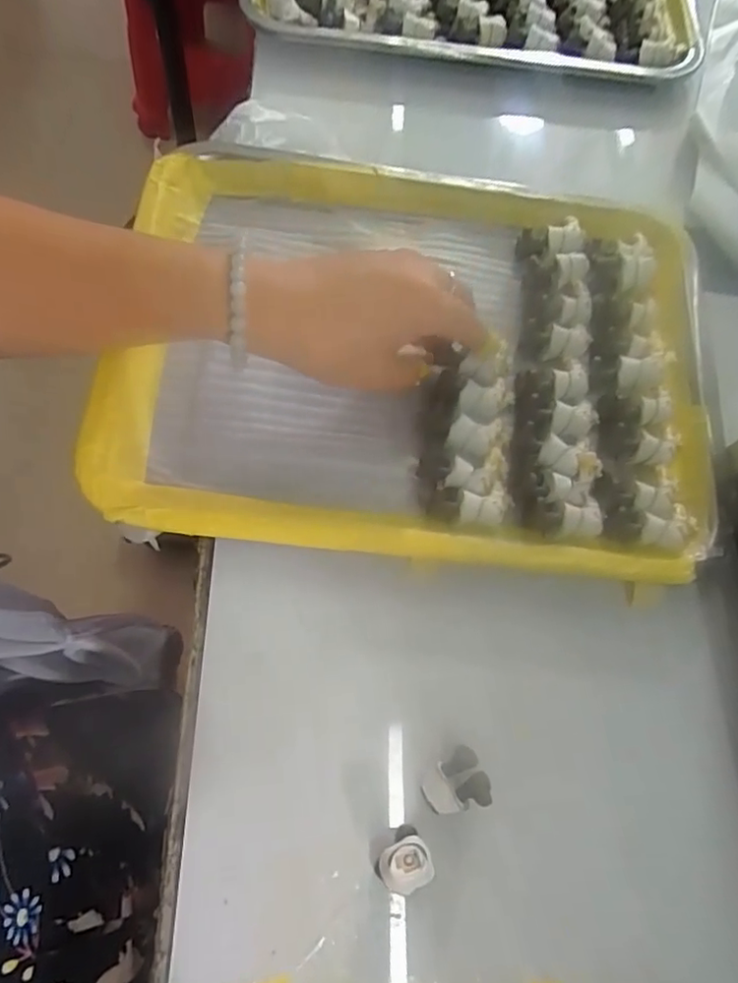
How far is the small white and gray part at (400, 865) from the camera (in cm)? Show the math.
Endpoints: (392, 833), (427, 885)
Real size ≈ 2.8 cm
Apparent size = √((427 − 392)² + (885 − 833)²) = 63 px
Focal length ≈ 590 px
Depth = focal length × real size ÷ apparent size = 590 × 2.8 ÷ 63 = 26.2 cm
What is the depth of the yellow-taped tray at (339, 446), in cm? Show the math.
Endpoints: (95, 373), (710, 438)
Real size ≈ 36.6 cm
Apparent size = √((710 − 95)² + (438 − 373)²) = 618 px
Depth = focal length × real size ÷ apparent size = 590 × 36.6 ÷ 618 = 34.9 cm
